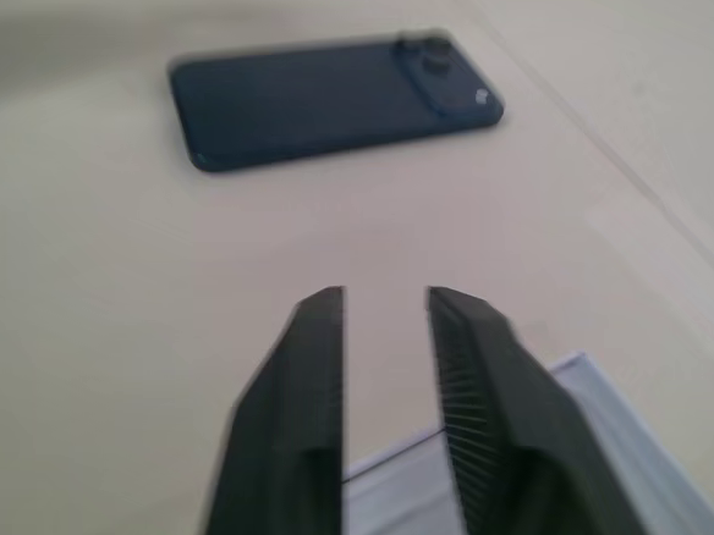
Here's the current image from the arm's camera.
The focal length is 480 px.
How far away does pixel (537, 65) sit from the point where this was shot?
286 mm.
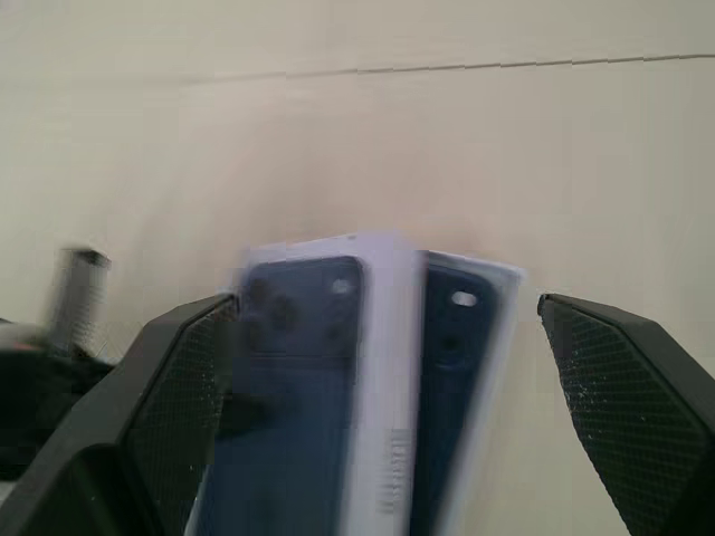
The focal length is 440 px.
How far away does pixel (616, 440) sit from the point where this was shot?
73 mm.
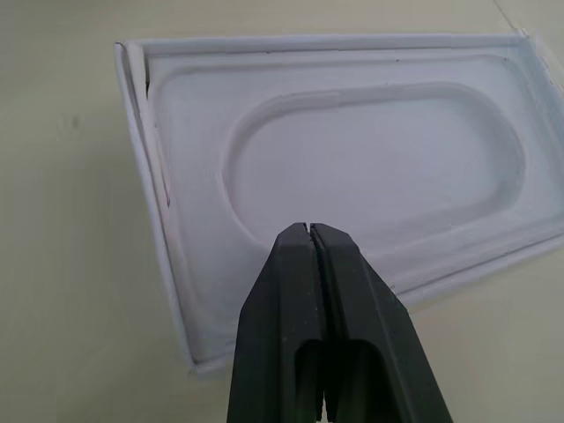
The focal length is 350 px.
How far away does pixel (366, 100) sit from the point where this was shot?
134 mm.
